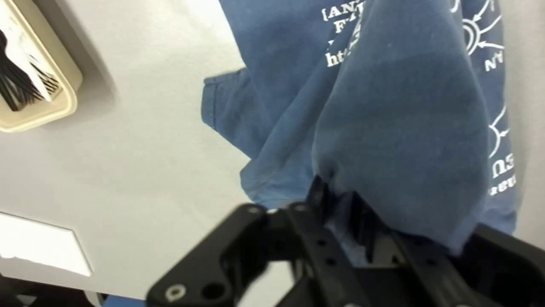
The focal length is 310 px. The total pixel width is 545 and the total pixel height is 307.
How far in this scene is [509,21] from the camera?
0.241 m

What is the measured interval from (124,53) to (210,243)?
303 mm

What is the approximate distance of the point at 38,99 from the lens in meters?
0.380

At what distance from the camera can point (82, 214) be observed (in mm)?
521

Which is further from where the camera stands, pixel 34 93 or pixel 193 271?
pixel 34 93

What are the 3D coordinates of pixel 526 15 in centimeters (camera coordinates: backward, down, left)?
(-23.7, -10.5, -19.1)

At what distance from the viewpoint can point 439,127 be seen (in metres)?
0.102

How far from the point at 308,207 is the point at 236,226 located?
31mm

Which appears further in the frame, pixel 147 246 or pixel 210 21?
pixel 147 246

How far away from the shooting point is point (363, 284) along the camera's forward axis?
86mm

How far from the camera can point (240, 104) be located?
0.302 meters

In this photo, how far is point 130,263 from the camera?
575 millimetres

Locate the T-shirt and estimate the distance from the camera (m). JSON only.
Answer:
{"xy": [404, 111], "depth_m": 0.109}

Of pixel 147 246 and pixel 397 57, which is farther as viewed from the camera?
pixel 147 246

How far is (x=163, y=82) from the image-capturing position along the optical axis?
344 mm

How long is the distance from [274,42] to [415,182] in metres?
0.180

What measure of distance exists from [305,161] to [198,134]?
5.55 inches

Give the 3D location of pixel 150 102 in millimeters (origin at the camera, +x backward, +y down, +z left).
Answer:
(-364, -60, 143)
